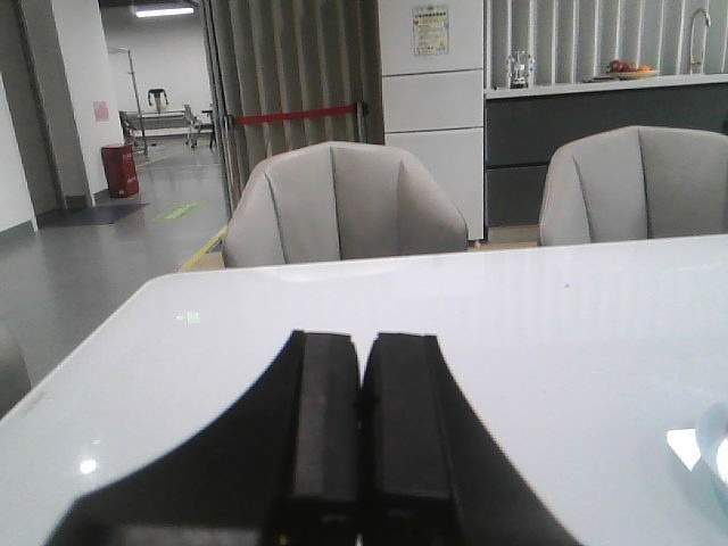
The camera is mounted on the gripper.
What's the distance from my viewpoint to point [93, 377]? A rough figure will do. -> 61 cm
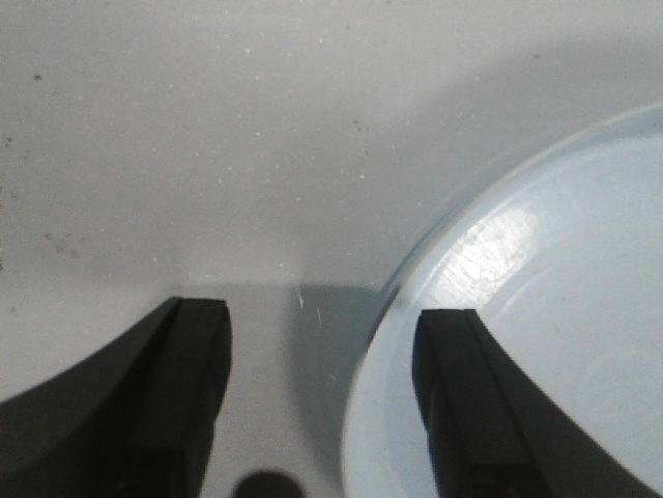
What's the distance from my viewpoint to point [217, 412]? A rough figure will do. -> 10 cm
